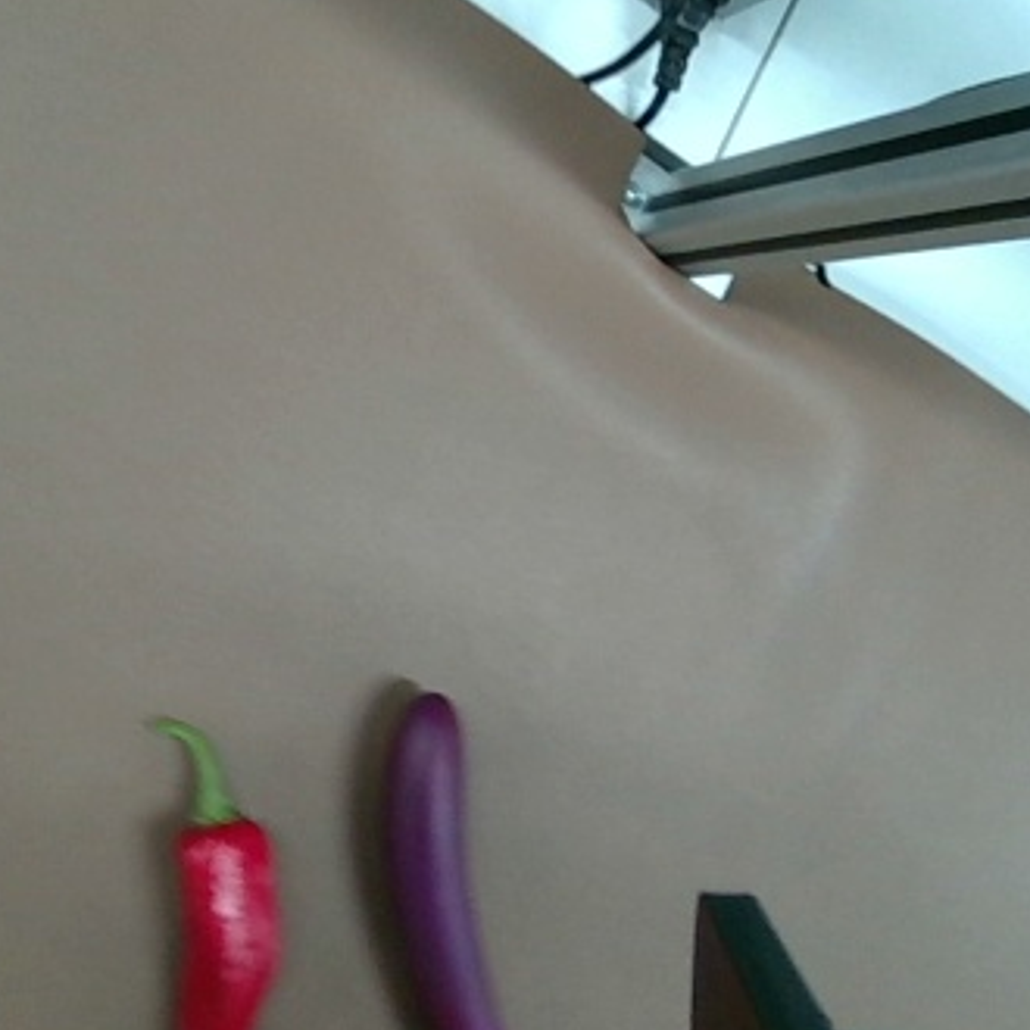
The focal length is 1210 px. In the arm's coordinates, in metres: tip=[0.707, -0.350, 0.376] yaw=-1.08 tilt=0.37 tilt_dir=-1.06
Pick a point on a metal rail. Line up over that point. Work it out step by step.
Metal rail: pixel (1028, 117)
Going straight down, the gripper lands at: (72, 589)
Error right in the image ~ 0.251 m
Error up in the image ~ 0.156 m
Image right, in the arm's axes = (cos(yaw), sin(yaw)) = (cos(-1.08), sin(-1.08)) = (0.471, -0.882)
Image up, in the arm's axes = (-sin(yaw), cos(yaw)) = (0.882, 0.471)
Move = error right * image right + error up * image up = 0.251 * (0.471, -0.882) + 0.156 * (0.882, 0.471) = (0.256, -0.148) m
Goal = tip + move = (0.707, -0.350) + (0.256, -0.148) = (0.963, -0.498) m
Distance to move = sqrt(0.256**2 + (-0.148)**2) = 0.296 m
Lined up already (within 0.02 m)? 0.296 >= 0.02, so no
